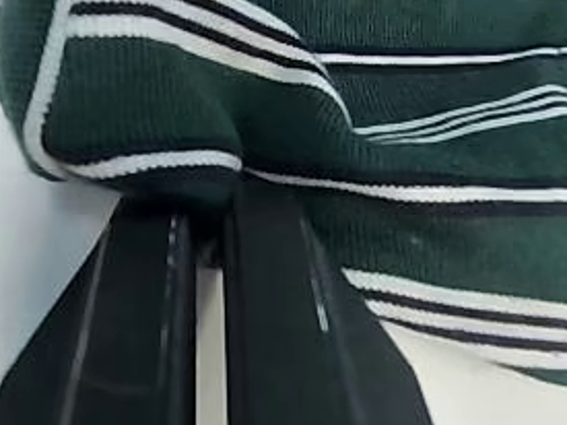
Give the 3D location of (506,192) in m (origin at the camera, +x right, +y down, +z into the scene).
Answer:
(0.035, -0.003, 0.106)

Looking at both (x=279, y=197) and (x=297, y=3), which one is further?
(x=297, y=3)

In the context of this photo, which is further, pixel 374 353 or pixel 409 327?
pixel 409 327

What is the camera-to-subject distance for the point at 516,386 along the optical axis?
11.2cm

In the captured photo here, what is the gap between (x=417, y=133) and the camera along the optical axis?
0.113 meters

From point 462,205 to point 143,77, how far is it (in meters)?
0.054

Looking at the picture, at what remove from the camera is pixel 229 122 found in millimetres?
86

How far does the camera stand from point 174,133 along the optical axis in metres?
0.077

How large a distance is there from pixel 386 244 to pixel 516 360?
0.030 meters

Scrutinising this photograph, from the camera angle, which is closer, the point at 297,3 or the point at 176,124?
the point at 176,124

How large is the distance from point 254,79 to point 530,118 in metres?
0.056

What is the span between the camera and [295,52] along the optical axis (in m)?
0.103

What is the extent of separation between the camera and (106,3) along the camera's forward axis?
0.080m

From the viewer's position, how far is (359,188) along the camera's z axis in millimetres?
99

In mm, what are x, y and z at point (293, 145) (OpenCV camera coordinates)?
(1, -10, 96)

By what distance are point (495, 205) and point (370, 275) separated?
0.91 inches

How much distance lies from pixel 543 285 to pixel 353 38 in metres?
0.053

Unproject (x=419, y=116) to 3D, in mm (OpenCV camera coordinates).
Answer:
(24, -17, 115)

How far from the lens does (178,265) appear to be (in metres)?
0.069

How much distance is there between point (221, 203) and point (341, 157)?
0.028 meters

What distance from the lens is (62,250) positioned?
3.79 inches
